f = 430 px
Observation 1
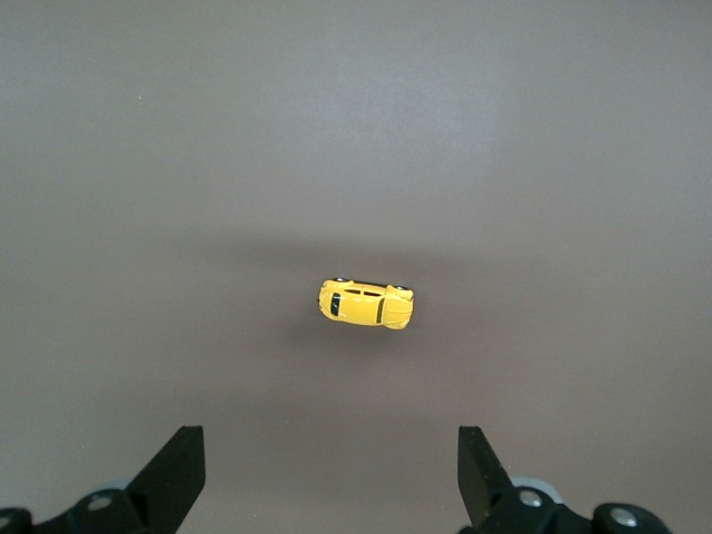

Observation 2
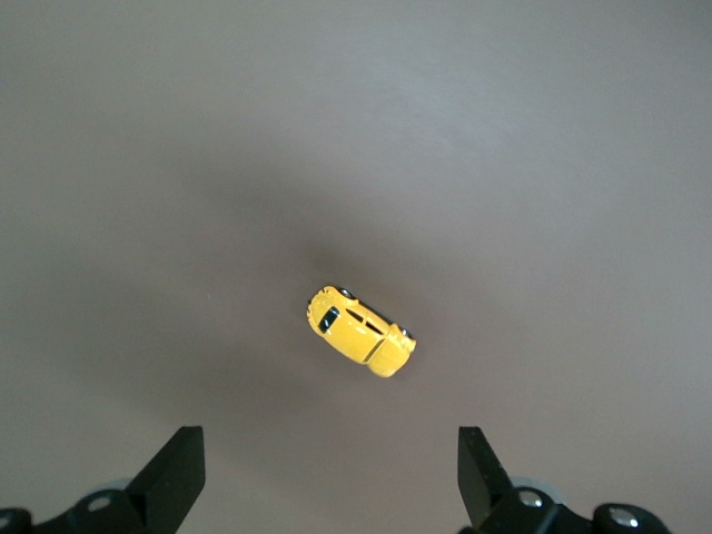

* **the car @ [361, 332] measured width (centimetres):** 4.8
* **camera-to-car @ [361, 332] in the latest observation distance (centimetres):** 38.0
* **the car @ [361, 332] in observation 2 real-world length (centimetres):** 10.5
